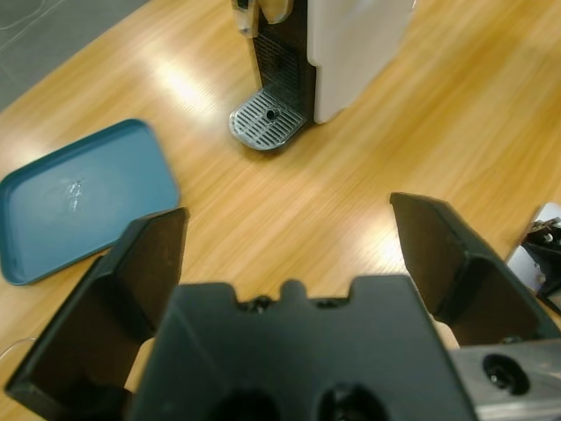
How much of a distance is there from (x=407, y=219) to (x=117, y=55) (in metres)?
0.540

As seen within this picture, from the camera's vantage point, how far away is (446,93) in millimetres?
374

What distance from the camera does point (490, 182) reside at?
321mm

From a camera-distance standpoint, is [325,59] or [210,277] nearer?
[325,59]

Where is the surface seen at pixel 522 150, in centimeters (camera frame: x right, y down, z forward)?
(31.4, -7.8, 33.3)

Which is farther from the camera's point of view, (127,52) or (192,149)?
(127,52)

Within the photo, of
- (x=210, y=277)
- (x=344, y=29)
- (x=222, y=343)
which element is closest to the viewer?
(x=222, y=343)

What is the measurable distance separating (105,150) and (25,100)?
20.1 cm

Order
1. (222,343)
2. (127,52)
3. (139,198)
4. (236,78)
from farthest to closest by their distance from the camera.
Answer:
(127,52) → (236,78) → (139,198) → (222,343)

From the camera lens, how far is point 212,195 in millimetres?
342

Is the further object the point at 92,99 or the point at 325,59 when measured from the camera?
the point at 92,99

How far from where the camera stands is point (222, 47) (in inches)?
17.30

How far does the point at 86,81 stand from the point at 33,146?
13.2 cm

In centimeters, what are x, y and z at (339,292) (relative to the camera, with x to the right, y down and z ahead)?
(6.6, 9.2, 28.7)

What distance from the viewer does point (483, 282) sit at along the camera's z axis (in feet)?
0.228

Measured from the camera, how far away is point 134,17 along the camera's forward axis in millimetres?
486

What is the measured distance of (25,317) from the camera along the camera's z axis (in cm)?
30.1

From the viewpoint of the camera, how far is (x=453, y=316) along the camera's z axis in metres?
0.080

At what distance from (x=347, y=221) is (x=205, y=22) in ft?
1.376

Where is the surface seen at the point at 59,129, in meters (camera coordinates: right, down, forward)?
(-0.332, -0.122, 0.403)

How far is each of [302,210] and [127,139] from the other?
0.891ft

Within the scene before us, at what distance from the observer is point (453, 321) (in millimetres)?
81

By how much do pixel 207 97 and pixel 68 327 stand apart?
1.310 ft
